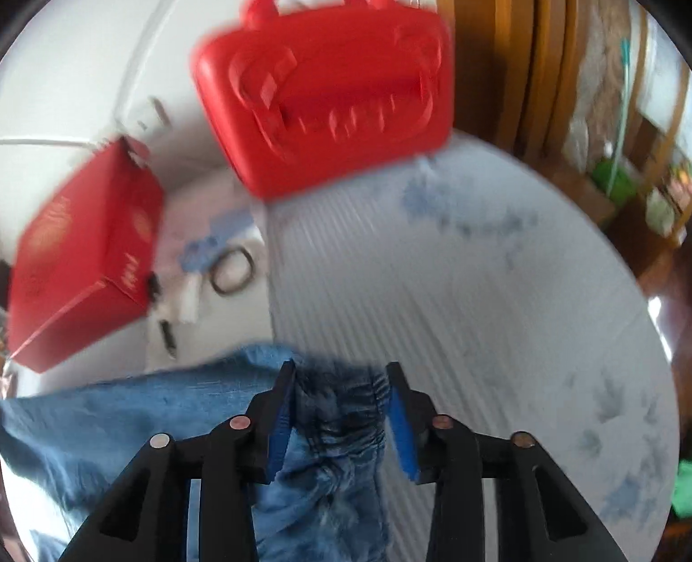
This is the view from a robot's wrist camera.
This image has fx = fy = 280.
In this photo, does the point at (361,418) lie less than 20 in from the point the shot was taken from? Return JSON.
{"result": true}
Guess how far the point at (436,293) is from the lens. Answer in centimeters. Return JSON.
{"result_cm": 24.7}
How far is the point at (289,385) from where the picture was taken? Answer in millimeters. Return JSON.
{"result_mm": 101}
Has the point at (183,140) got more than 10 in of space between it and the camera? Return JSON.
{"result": true}
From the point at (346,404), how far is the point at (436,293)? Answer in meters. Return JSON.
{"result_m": 0.131}
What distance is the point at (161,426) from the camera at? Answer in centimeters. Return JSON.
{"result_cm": 17.3}
